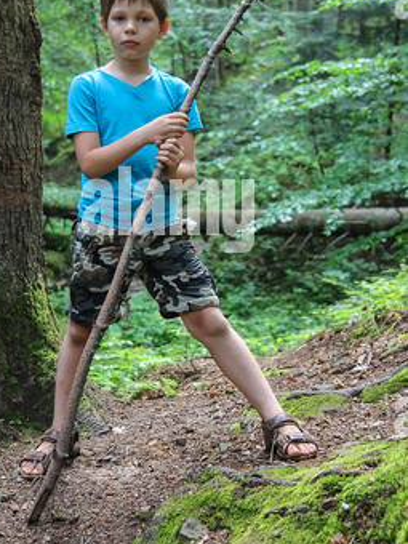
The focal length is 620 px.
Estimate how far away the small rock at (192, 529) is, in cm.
216.4
